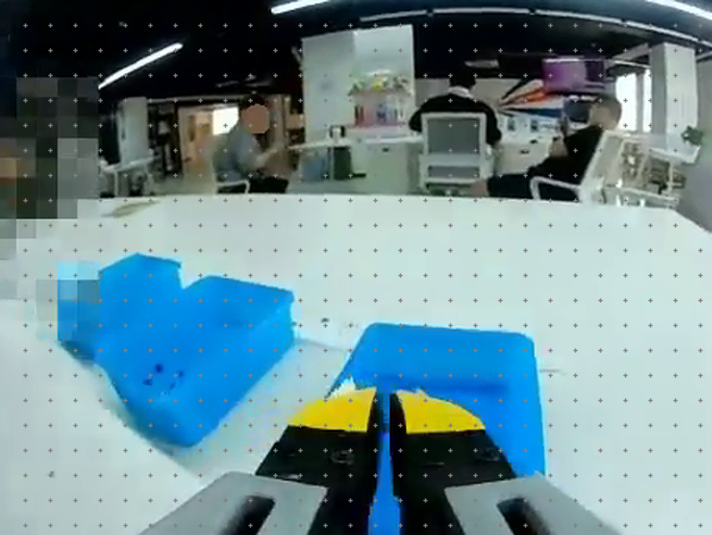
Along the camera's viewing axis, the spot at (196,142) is 4305 millimeters out.
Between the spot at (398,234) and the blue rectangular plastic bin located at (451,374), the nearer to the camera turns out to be the blue rectangular plastic bin located at (451,374).
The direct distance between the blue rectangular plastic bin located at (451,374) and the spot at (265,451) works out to 155 millimeters.
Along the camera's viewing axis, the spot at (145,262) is 452 millimeters out.
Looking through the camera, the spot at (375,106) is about 3522 millimeters away.
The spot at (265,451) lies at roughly 220 millimeters from the camera.
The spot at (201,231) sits 743 millimeters from the camera.
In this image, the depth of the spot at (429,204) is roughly 812 millimeters.
